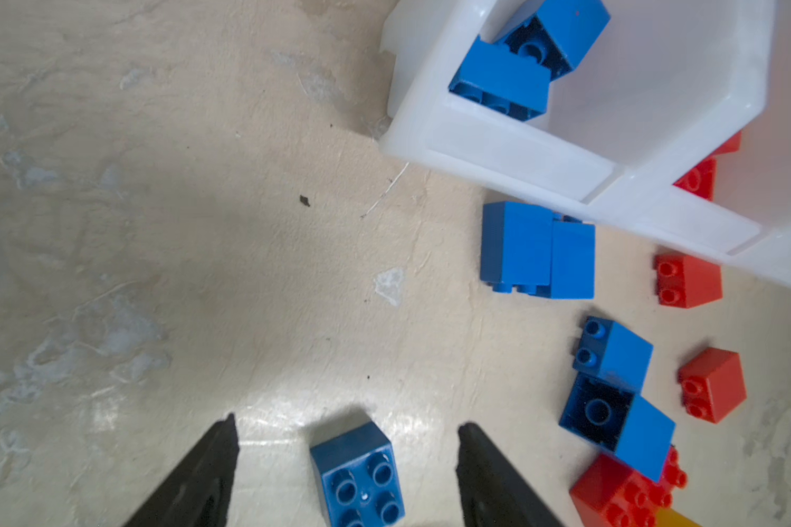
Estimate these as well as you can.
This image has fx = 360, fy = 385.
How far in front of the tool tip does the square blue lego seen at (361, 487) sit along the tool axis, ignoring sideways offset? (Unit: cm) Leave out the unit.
2.5
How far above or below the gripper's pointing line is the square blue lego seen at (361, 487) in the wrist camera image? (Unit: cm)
down 5.8
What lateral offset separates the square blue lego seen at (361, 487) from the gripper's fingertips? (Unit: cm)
right 0.5
